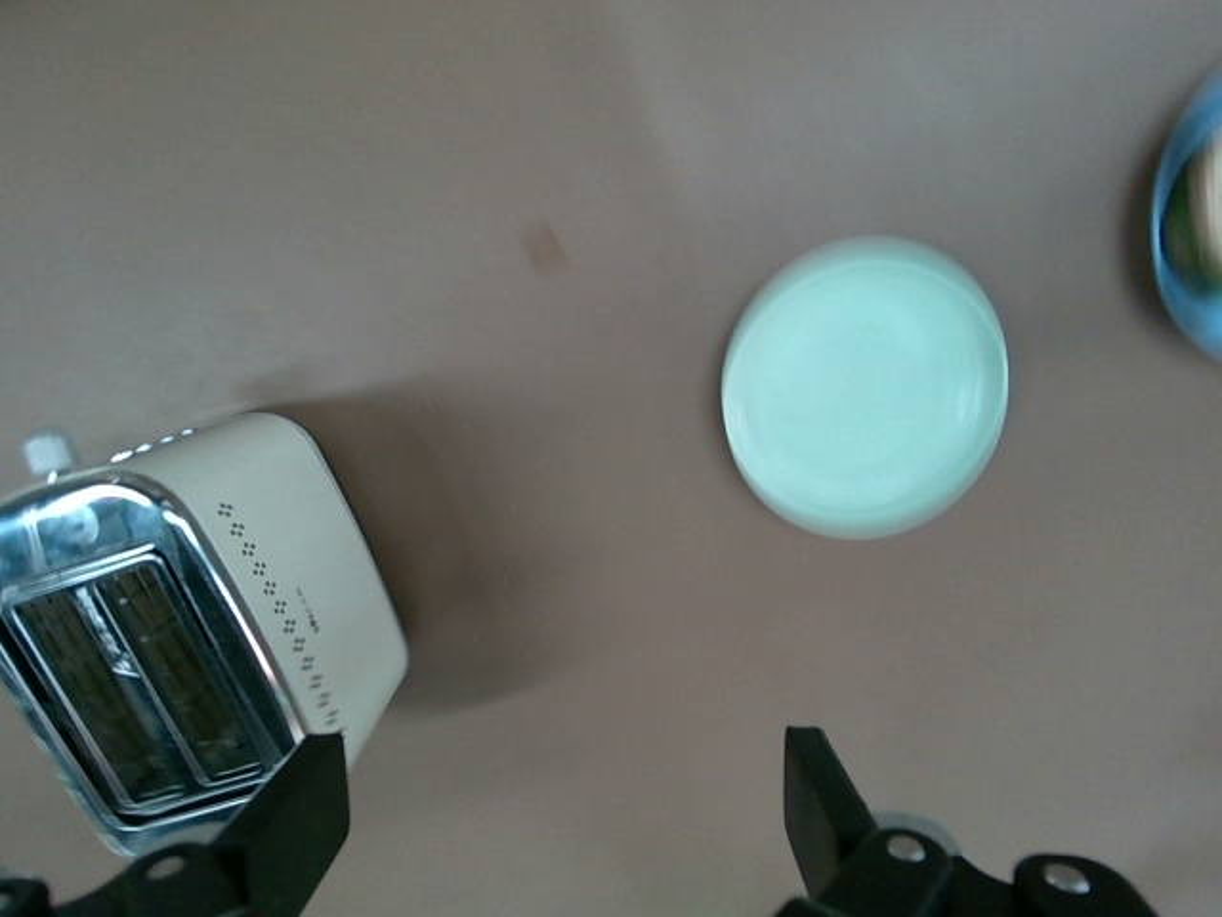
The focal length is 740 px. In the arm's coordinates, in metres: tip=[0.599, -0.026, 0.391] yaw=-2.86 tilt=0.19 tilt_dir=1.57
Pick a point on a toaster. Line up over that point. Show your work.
Toaster: pixel (182, 623)
Spot straight below the gripper: (630, 404)
Error right in the picture: about -0.251 m
Error up in the picture: about -0.088 m
Picture right, in the arm's axes = (cos(yaw), sin(yaw)) = (cos(-2.86), sin(-2.86)) = (-0.961, -0.278)
Picture up, in the arm's axes = (-sin(yaw), cos(yaw)) = (0.278, -0.961)
Move = error right * picture right + error up * picture up = -0.251 * (-0.961, -0.278) + (-0.088) * (0.278, -0.961) = (0.217, 0.154) m
Target = tip + move = (0.599, -0.026) + (0.217, 0.154) = (0.816, 0.128) m
Length of the move = sqrt(0.217^2 + 0.154^2) = 0.266 m
Lined up before moving (within 0.02 m)? 0.266 >= 0.02, so no
